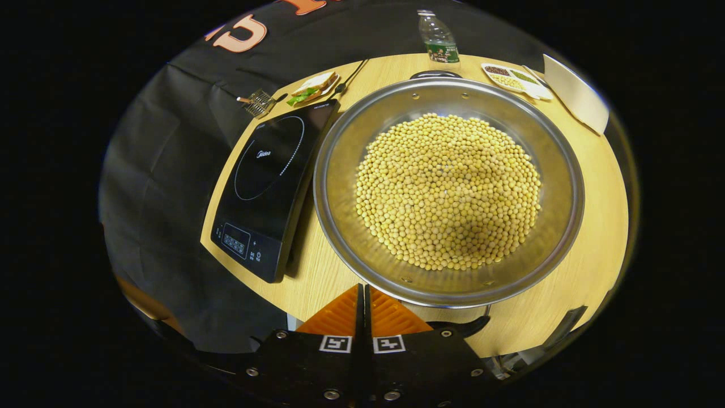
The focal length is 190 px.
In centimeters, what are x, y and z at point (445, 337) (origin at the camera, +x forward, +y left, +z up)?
(6.1, -3.9, -5.9)

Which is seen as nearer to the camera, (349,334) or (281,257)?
(349,334)

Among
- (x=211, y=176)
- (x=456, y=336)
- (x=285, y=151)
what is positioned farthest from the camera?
(x=211, y=176)

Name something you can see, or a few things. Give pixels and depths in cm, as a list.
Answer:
- induction cooktop (266,187): 28.6 cm

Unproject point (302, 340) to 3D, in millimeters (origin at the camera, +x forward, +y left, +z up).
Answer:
(63, 25, -60)

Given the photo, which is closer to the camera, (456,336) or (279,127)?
(456,336)

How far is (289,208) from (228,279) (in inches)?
33.23

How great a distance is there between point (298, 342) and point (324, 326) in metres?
0.024

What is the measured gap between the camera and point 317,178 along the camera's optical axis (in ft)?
0.685

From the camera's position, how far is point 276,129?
33.6cm

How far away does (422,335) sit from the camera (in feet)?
0.214

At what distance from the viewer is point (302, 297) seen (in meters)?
0.257

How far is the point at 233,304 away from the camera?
748 millimetres

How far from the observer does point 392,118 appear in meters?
0.223

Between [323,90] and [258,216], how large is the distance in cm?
43.0

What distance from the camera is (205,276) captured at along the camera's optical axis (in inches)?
24.85

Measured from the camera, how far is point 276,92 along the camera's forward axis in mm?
620

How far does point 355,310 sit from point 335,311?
0.013 m
